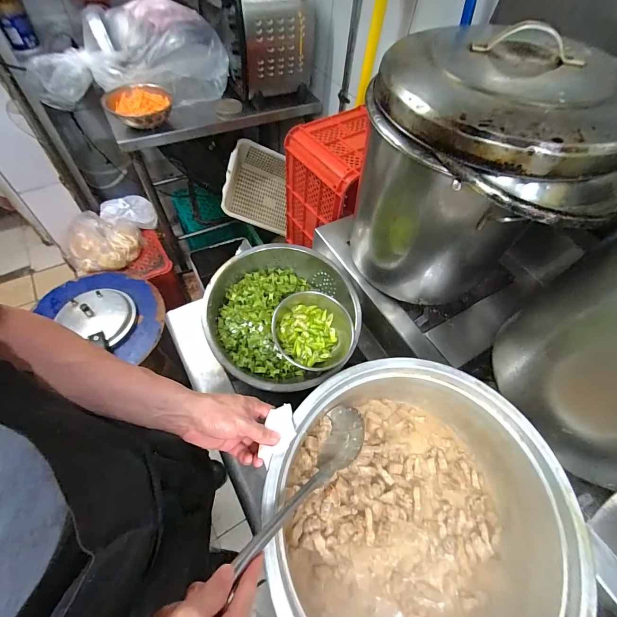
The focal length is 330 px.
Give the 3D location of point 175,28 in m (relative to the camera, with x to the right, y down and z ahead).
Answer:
(-0.455, -0.958, 1.122)

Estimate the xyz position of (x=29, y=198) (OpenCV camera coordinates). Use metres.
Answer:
(-1.176, -0.466, 1.382)

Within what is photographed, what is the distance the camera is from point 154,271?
145.8 cm

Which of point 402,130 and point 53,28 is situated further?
point 53,28

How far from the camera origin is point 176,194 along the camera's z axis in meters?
1.679

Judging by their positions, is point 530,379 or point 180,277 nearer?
point 530,379

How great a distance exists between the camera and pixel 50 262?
1.767 meters

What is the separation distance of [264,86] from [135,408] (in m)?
1.247

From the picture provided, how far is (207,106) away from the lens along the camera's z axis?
4.123 ft

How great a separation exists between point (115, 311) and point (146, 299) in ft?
0.370

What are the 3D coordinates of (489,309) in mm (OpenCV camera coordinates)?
(428, 3, 777)

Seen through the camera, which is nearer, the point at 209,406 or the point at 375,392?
the point at 209,406

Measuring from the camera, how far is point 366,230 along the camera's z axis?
0.847 metres

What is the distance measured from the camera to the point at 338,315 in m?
0.754

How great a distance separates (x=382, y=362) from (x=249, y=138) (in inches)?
46.79

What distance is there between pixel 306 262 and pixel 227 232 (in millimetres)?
940

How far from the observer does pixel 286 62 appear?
1.166 metres

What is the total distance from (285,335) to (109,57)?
3.864 ft

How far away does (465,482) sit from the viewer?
0.593 meters

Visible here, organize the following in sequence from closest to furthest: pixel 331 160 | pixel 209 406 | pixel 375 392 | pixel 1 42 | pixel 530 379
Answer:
pixel 209 406
pixel 530 379
pixel 375 392
pixel 331 160
pixel 1 42

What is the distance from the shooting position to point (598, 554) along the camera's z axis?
1.702 feet

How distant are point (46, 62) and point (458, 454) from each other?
5.531 ft

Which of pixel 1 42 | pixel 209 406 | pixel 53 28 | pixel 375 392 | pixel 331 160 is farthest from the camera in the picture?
pixel 53 28
